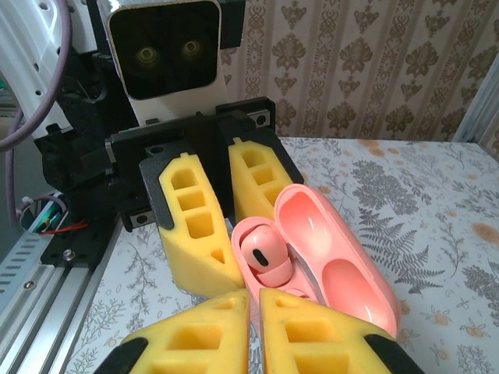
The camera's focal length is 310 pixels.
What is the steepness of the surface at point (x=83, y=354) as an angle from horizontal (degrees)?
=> 0
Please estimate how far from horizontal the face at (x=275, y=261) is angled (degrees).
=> 58
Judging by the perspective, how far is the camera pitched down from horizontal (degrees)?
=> 39
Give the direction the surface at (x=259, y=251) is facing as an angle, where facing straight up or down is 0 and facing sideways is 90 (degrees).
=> 52
